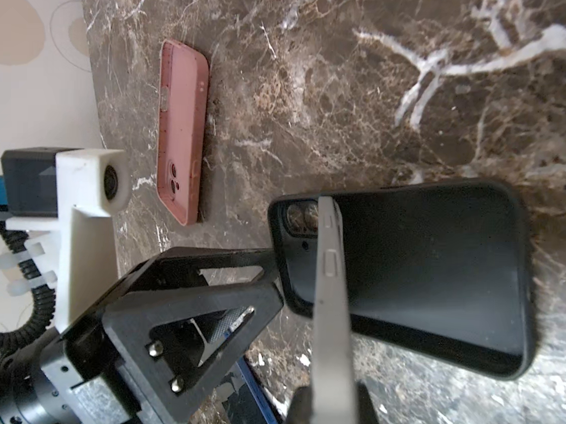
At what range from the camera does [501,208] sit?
114 millimetres

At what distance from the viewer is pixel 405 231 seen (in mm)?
149

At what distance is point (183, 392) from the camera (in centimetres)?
17.9

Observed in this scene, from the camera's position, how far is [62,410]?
199 mm

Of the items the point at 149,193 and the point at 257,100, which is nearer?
the point at 257,100

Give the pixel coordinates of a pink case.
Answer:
(183, 131)

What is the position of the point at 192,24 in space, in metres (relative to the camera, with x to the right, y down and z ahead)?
(-0.071, -0.145, 0.293)

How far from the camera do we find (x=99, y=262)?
21.0cm

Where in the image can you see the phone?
(329,288)

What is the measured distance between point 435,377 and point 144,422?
0.14 m

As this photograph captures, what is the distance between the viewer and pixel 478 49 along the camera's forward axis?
116mm

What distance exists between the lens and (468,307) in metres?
0.13

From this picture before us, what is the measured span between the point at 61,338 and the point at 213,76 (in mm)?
192

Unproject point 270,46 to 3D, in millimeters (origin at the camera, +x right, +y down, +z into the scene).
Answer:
(-6, -97, 214)

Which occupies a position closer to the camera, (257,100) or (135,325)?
(135,325)

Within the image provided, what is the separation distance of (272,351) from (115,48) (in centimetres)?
40.5

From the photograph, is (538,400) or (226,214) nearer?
(538,400)

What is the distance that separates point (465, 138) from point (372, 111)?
49mm

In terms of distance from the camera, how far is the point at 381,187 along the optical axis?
162mm
